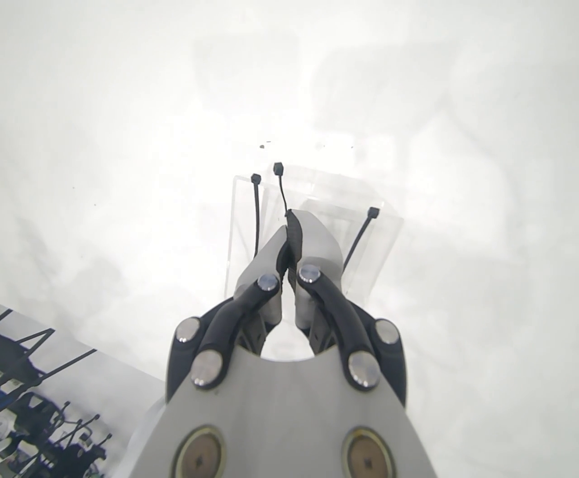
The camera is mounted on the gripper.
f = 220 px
- What's the depth to the surface at [506, 25]?
- About 89 mm
- Which one's nearer, the surface at [83, 300] or the surface at [69, 59]?
- The surface at [69, 59]
- Is the gap between the camera and the surface at [138, 101] smaller than 350 mm? Yes or no?
- Yes
- i need the depth for the surface at [173, 389]
- About 60 mm
- Quick one: depth of the surface at [118, 376]?
- About 2074 mm
